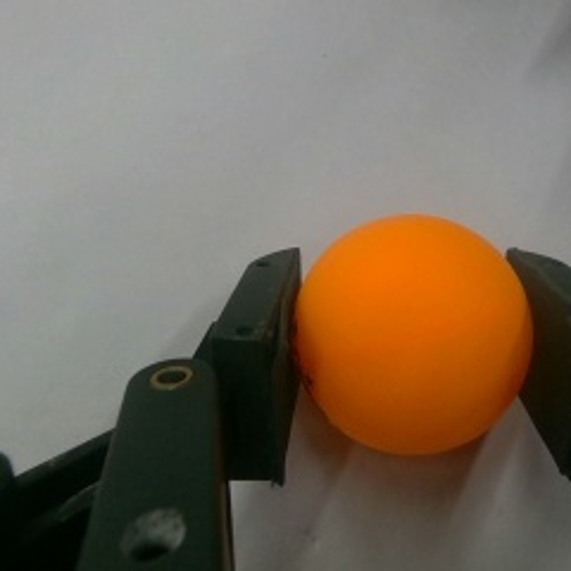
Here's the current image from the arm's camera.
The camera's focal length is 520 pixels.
Prompt: Compared to 2 cm, is the orange ball wider? True or false?
Response: True

Prompt: Where along the depth axis is the orange ball, counting from the camera? A rough figure will do. Reply in plain English.
Response: The camera is 6 cm from the orange ball.

